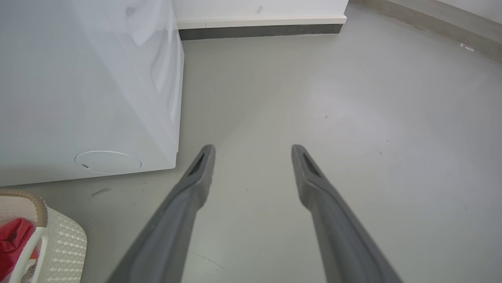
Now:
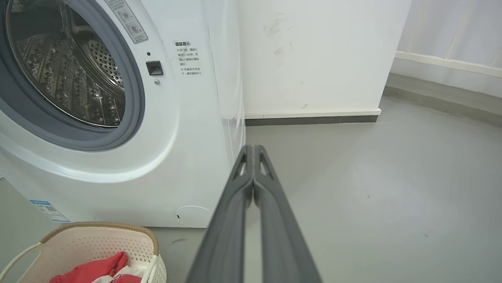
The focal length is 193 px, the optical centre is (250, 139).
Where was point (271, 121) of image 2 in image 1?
[216, 32]
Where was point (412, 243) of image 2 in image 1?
[365, 164]
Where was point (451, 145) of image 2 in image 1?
[411, 60]
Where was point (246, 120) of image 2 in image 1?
[180, 31]
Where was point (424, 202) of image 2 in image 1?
[379, 121]
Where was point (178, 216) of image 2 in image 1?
[84, 165]
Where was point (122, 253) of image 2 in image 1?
[19, 220]
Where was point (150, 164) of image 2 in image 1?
out of view
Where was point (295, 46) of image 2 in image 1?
out of view
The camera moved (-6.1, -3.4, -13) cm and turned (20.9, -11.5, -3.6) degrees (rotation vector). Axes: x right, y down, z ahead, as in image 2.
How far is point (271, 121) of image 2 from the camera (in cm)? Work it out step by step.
Match in image 1: (216, 32)
Lens distortion: small
Without the rotation = (216, 32) rotated by (-20.9, 11.5, 3.6) degrees = (261, 112)
Disparity in x = 261 - 271 = -10 px
Pixels from centre = 261 - 250 = 11 px
Depth = (focal length · move right - pixels from centre · move ahead) / disparity = (193 · (-6.1) - 11 · (-13)) / (-10) = (-1177.3 - (-143)) / (-10) = -1034.3 / (-10) = 103.4 cm
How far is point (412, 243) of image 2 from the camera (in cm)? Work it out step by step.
Match in image 1: (365, 164)
Lens distortion: too large to triangulate
Depth by eye ≈ 50.1 cm
